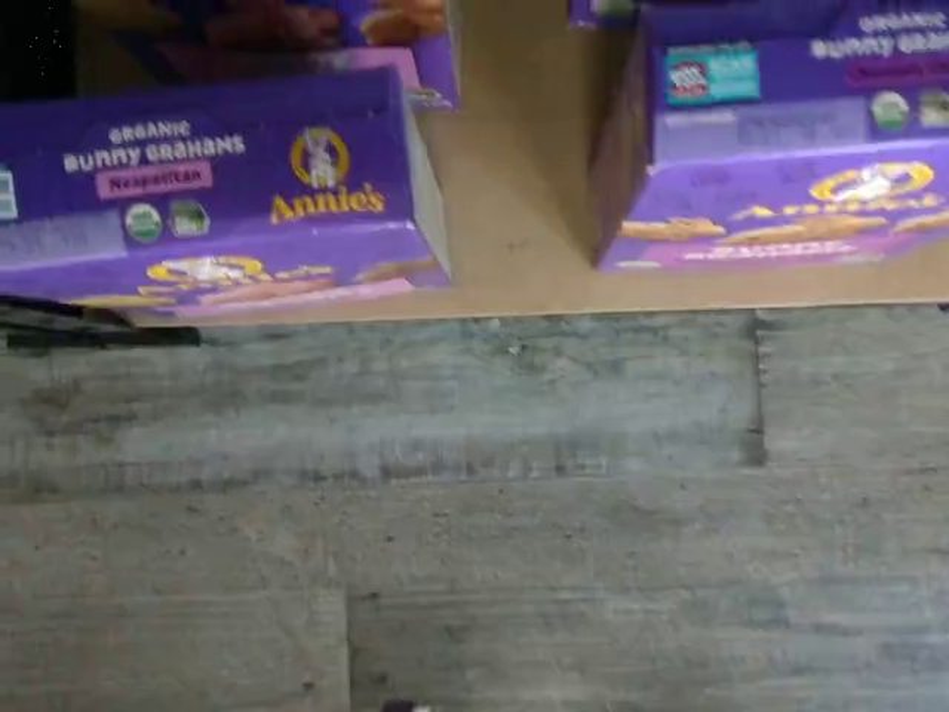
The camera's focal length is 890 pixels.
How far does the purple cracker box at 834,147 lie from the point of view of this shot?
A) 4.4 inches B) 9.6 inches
B
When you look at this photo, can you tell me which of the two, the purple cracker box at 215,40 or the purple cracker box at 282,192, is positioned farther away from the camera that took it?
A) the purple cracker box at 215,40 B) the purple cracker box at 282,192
A
